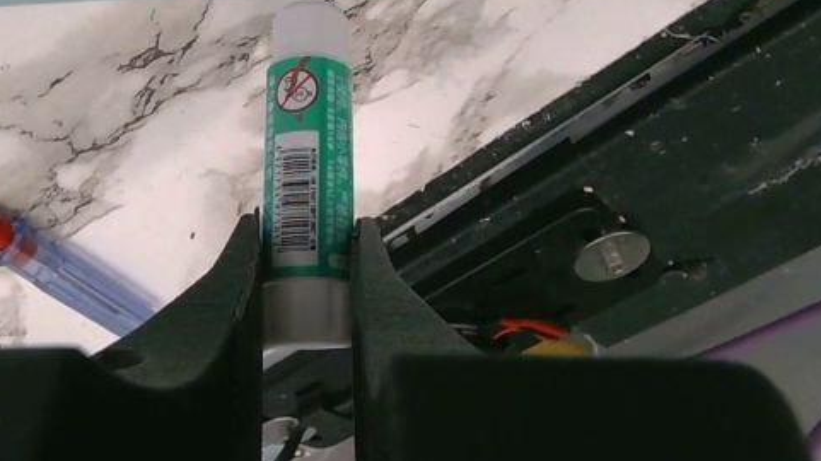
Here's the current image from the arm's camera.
From the image, the width of the green-and-white glue stick is estimated at 0.02 meters.
Measured from the camera, the green-and-white glue stick is 0.14 meters away.
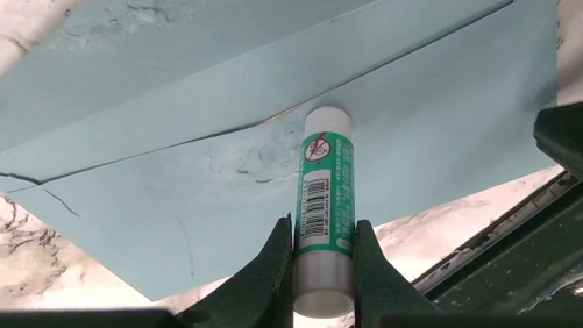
From the image, the width of the glue stick is estimated at 0.02 meters.
Measured from the camera, the small white cap near [324, 273] is 0.13 meters away.
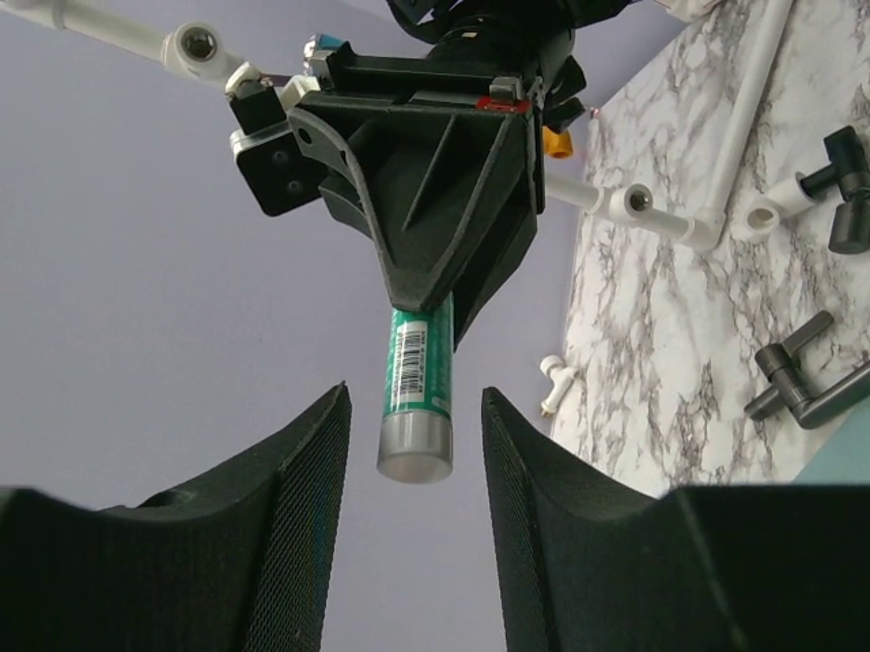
Measured from the camera, the green-and-white glue stick is 0.13 meters away.
